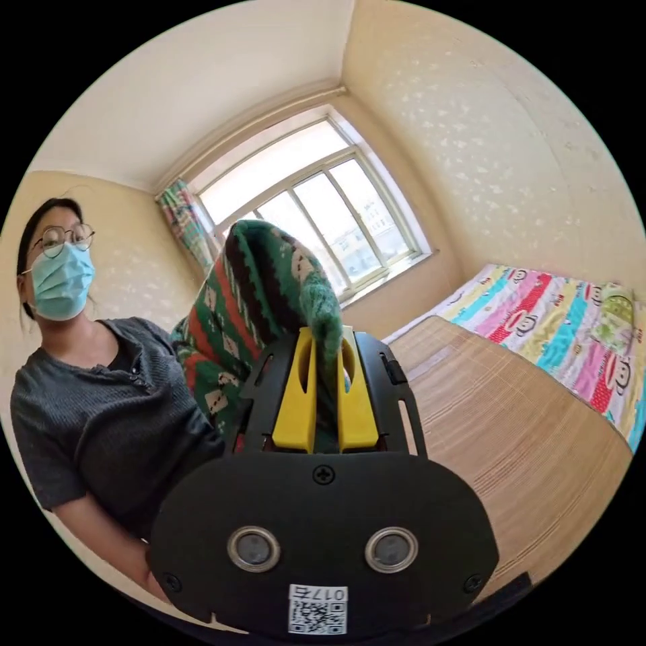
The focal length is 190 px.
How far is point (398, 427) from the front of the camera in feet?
0.20

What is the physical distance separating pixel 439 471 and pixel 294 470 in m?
0.04

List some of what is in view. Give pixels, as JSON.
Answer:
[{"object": "window", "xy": [315, 202]}, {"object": "bright striped cartoon-print sheet", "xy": [566, 324]}, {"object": "sweater", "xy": [270, 282]}, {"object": "patterned curtain", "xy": [183, 222]}]

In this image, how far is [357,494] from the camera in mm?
39

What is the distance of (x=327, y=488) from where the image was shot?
4.1 cm

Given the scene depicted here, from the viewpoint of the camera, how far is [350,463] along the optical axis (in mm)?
47

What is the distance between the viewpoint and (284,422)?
0.07 m

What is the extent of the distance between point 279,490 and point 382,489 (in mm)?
28

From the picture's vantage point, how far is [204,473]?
0.04m

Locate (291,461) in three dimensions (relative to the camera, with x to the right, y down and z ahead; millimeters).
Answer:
(-9, 38, 47)

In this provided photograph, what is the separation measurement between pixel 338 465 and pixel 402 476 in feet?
0.06

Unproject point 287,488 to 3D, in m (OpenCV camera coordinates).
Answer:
(-0.009, 0.043, 0.041)

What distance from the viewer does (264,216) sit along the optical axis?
1.54 meters

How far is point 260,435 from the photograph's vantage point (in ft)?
0.20
